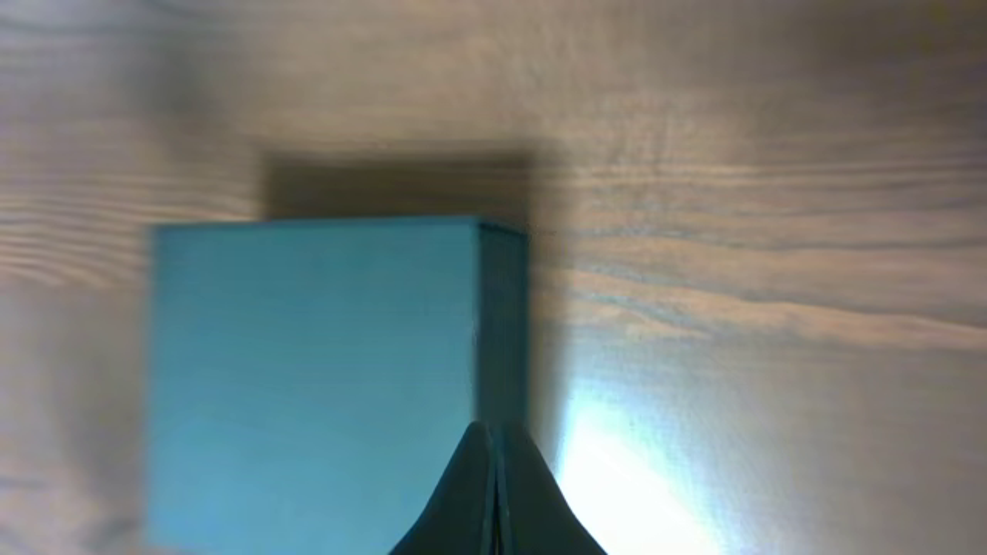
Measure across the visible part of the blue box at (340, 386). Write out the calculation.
Physical size ≈ 21.3 cm
Edges: (148, 386), (526, 386)
Apparent size = 526 - 148 = 378 px
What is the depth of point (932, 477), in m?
0.224
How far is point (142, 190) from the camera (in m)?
0.399
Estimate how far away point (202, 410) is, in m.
0.267
